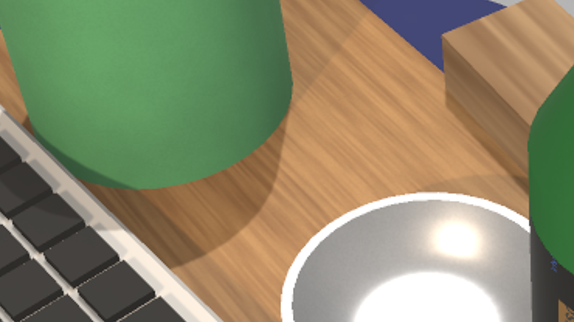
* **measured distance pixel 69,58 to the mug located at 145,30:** 1.0in.
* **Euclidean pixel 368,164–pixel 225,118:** 1.8in.
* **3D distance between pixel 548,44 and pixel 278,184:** 3.7in.
